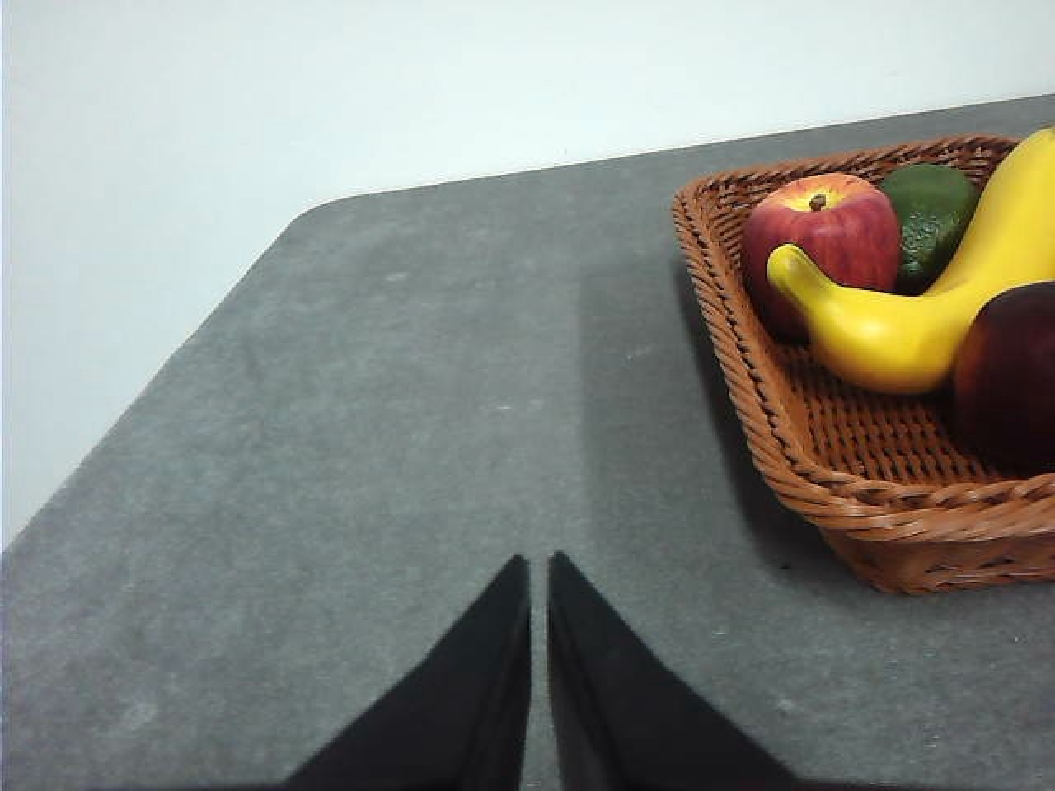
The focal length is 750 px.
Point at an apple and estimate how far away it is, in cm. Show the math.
Pixel: (1006, 358)
Opposite edges: (1003, 292), (1003, 465)
Apparent span = 465 - 292 = 173 px
Real span ≈ 6.0 cm
Distance = focal length · real span / apparent span = 750 · 6.0 / 173 = 26.0 cm
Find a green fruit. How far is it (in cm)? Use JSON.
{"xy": [932, 196], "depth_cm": 35.5}
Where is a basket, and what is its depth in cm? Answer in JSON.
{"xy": [917, 511], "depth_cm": 19.7}
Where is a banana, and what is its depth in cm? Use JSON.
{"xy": [884, 341], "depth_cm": 28.1}
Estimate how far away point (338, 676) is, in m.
0.255
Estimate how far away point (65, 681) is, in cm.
27.0
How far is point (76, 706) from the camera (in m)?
0.260
